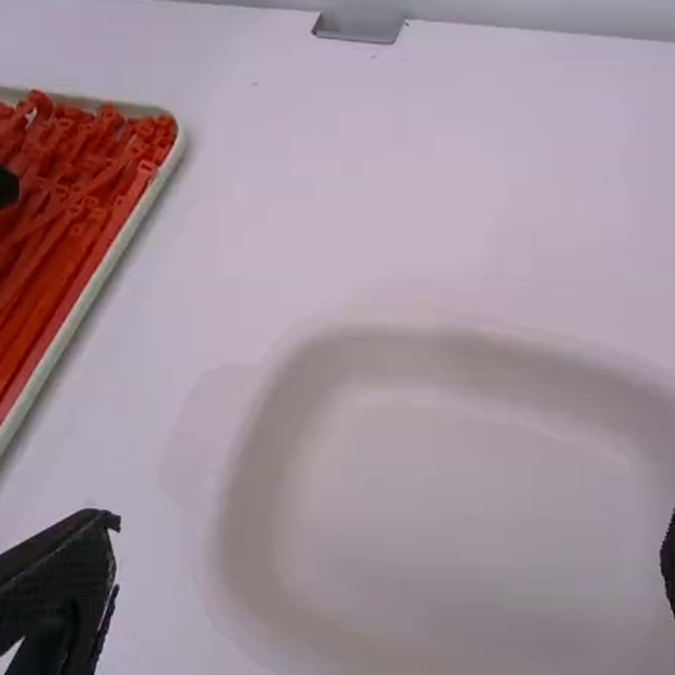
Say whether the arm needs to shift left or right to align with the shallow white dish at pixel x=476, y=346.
Right.

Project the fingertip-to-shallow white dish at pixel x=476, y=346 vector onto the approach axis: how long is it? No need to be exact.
The shallow white dish at pixel x=476, y=346 is 6 inches ahead.

